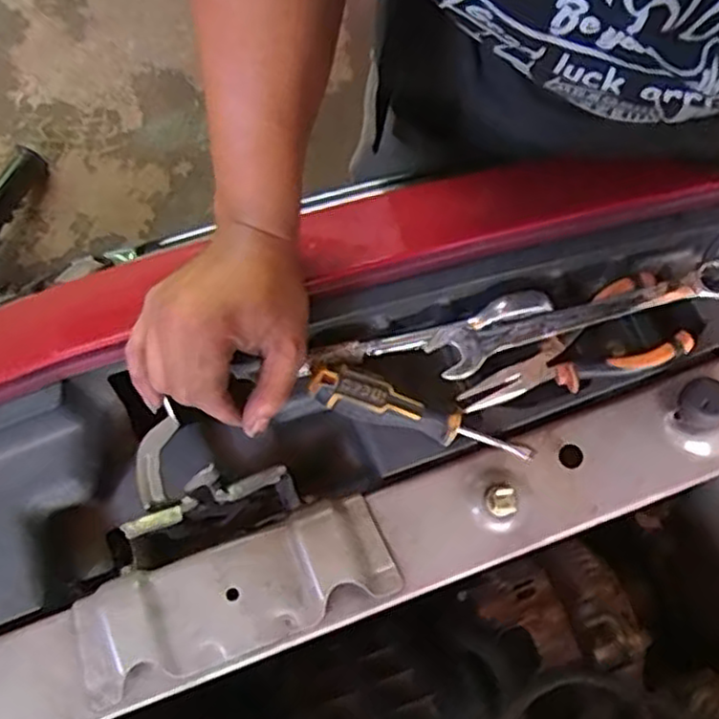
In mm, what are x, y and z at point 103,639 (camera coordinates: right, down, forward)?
(-152, 167, 424)

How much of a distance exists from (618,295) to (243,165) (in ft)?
0.84

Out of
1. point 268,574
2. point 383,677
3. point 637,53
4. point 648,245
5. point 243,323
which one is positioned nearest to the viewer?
point 637,53

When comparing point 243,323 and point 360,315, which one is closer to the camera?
point 243,323

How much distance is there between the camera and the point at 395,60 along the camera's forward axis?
524 millimetres

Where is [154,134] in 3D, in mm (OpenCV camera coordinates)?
(-389, -427, 1348)

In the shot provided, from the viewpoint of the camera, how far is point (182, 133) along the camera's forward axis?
52.50 inches

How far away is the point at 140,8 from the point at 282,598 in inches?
53.32

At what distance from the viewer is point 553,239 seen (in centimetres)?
48.0

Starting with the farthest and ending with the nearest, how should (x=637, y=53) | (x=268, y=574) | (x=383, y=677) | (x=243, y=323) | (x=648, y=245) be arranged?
(x=383, y=677), (x=648, y=245), (x=268, y=574), (x=243, y=323), (x=637, y=53)

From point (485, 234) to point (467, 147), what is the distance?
0.15m

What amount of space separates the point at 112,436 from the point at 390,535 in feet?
0.68

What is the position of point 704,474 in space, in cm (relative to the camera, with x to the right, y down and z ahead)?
(22.3, 7.5, 46.0)

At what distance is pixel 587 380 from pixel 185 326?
0.26 metres

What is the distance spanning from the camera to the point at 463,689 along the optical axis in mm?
512

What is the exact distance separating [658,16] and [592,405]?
0.815ft

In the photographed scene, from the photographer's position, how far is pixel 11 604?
44.6 cm

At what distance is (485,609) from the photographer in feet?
1.90

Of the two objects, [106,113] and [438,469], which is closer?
[438,469]

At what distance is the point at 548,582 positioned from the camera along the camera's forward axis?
22.56 inches

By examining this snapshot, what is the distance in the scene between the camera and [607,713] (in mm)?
467

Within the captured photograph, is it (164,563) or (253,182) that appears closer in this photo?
(253,182)

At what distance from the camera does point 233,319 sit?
395 mm
